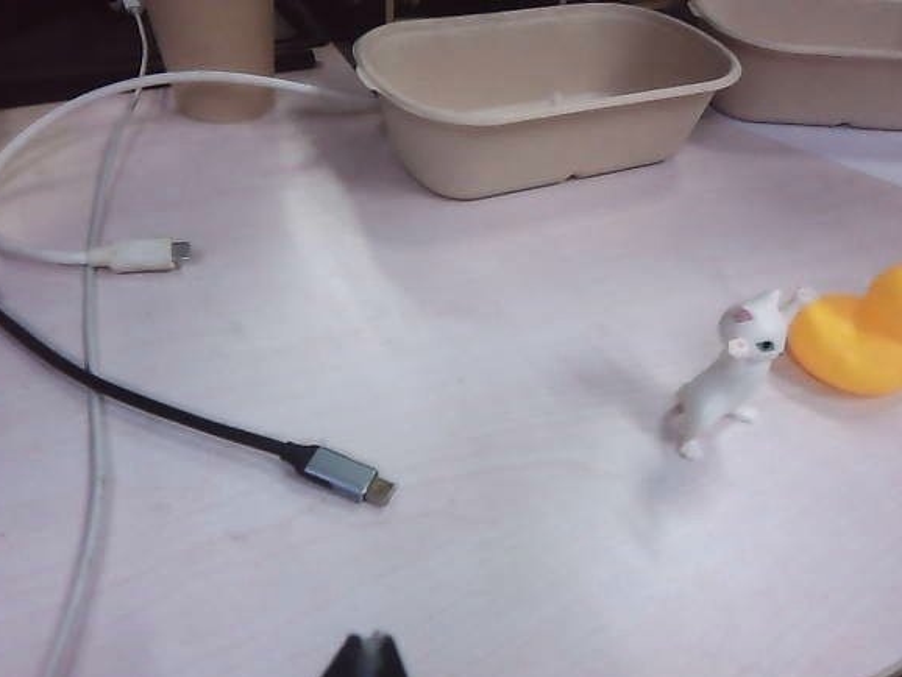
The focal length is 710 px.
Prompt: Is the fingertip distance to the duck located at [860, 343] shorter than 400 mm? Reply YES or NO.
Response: YES.

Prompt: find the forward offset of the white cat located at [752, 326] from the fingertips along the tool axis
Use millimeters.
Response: About 127 mm, forward only.

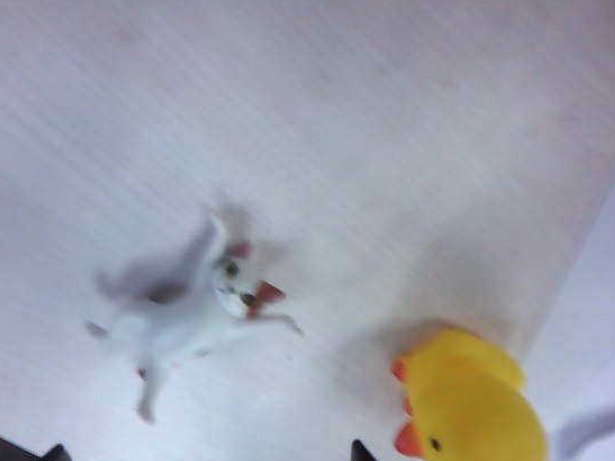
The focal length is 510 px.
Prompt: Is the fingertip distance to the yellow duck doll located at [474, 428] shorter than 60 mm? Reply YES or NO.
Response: NO.

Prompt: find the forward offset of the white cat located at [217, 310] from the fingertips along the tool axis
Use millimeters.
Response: About 72 mm, forward only.

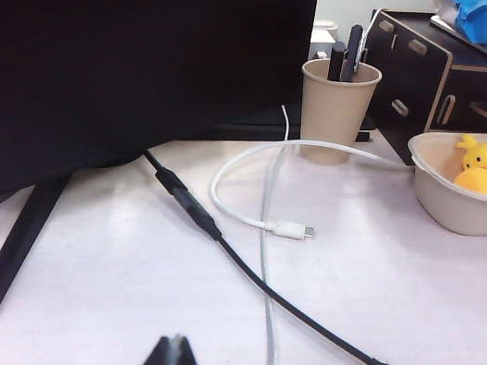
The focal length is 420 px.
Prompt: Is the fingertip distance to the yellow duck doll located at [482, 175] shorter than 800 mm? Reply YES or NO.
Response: YES.

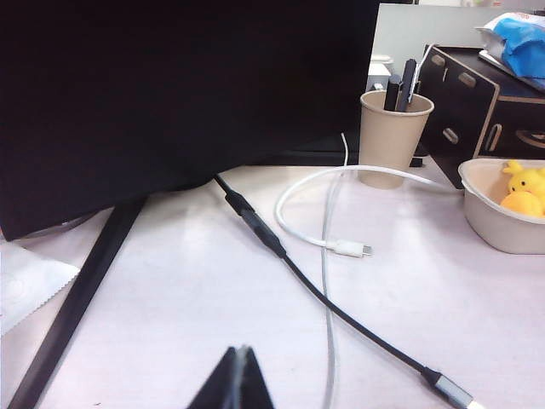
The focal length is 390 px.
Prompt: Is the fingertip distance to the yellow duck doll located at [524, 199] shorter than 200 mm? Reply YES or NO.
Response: NO.

